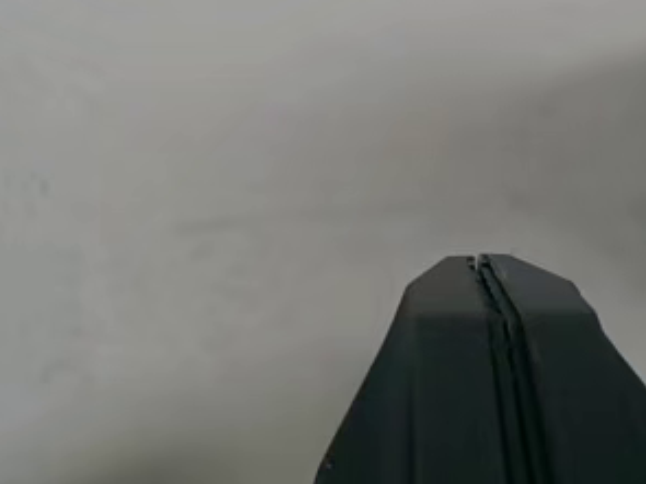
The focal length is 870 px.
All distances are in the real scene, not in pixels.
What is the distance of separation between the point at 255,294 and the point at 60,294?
0.038 metres

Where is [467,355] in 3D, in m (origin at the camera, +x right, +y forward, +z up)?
(0.012, 0.071, -0.009)

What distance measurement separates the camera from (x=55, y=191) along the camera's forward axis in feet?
0.643

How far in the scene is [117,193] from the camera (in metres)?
0.194

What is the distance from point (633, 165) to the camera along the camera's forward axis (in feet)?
0.621

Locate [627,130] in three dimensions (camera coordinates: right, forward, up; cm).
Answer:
(7.1, 19.7, 2.6)

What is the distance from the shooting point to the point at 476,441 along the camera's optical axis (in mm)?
63

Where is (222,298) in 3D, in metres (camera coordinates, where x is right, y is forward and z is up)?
(-0.019, 0.169, -0.011)

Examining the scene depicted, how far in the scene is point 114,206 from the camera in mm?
191

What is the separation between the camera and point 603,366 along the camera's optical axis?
6.8 centimetres

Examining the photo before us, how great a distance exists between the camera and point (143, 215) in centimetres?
18.8

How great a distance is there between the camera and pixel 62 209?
192 millimetres

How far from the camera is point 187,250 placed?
0.588 feet
